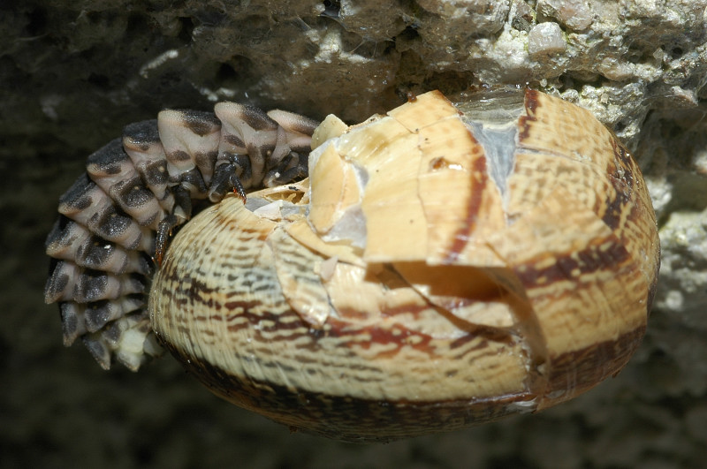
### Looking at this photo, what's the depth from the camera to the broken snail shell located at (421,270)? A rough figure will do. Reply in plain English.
Roughly 51 millimeters.

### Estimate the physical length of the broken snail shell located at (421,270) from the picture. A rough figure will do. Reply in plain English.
I'd put the broken snail shell located at (421,270) at 28 millimeters.

